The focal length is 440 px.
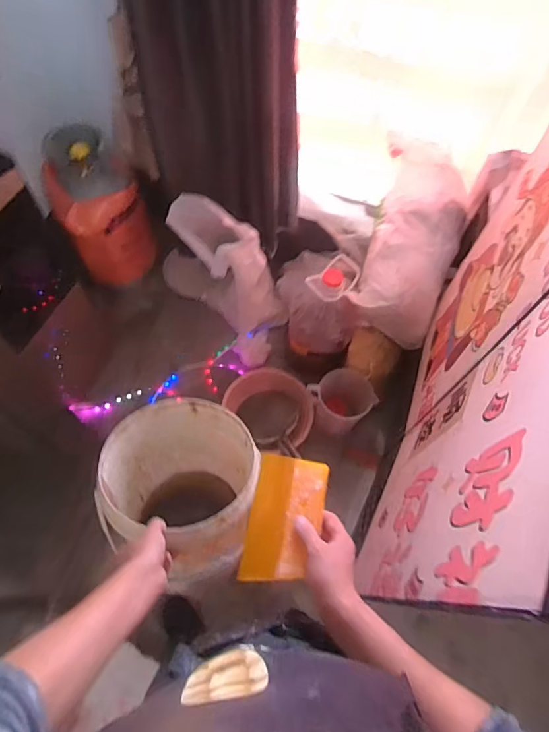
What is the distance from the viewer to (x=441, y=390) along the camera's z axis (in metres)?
1.15

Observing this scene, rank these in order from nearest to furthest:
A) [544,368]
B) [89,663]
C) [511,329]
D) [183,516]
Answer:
[89,663]
[544,368]
[511,329]
[183,516]

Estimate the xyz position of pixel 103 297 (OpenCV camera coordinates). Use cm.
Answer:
(-68.9, -27.6, 177.6)

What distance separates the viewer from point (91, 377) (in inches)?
69.93

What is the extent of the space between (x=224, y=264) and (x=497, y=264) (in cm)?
77.3

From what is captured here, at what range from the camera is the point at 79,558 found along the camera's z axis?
4.358ft

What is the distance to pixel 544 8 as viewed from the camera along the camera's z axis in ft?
3.68

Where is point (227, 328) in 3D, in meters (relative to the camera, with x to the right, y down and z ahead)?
(-0.220, -0.174, 2.052)

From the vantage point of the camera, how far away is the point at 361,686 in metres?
0.36

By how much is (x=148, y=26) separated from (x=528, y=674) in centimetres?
218.8

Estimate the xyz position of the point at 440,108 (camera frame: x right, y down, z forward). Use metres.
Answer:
(0.535, -0.831, 1.417)

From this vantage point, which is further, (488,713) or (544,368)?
(544,368)

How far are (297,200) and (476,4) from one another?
2.554ft

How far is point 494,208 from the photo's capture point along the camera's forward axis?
1231 millimetres

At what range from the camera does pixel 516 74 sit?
1.24 metres

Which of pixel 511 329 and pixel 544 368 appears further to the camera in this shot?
pixel 511 329

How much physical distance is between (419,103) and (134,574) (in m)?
1.56

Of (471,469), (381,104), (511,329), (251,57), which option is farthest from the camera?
(381,104)

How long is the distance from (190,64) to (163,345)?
108.7cm

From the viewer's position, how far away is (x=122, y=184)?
1.64m

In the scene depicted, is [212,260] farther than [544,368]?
Yes

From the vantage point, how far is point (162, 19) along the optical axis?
109.4cm

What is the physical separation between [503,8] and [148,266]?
143.0 cm
